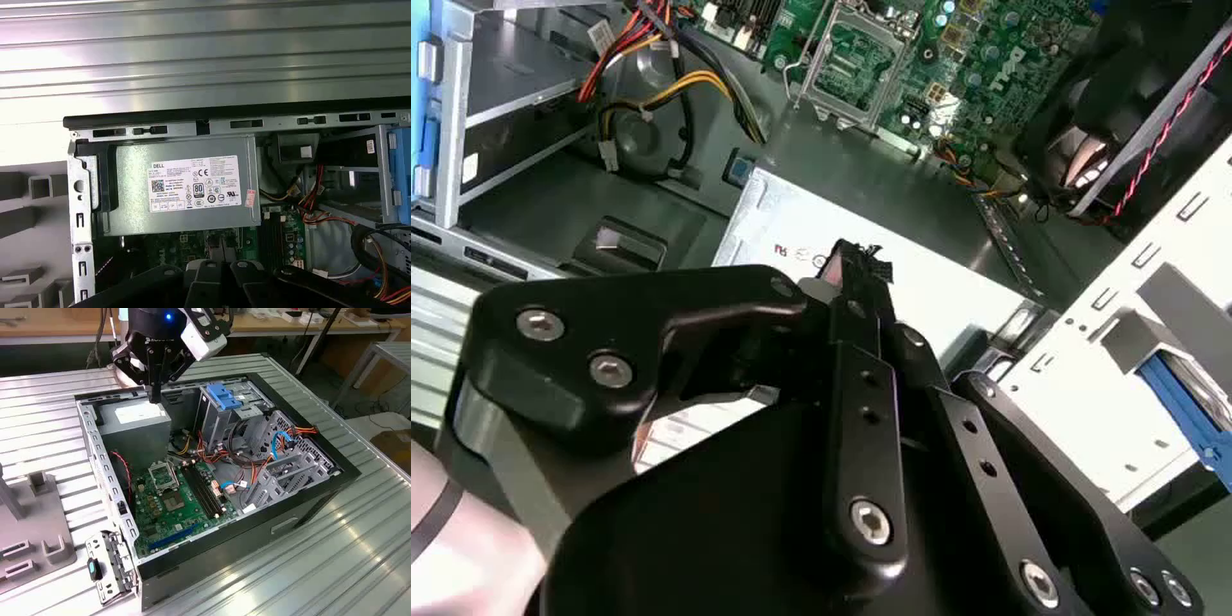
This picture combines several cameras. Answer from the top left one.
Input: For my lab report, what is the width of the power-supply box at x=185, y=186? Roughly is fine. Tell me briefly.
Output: Width-wise, the power-supply box at x=185, y=186 comes in at 3 inches.
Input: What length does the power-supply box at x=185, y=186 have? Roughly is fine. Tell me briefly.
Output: Taking its longest dimension, the power-supply box at x=185, y=186 measures about 5 inches.
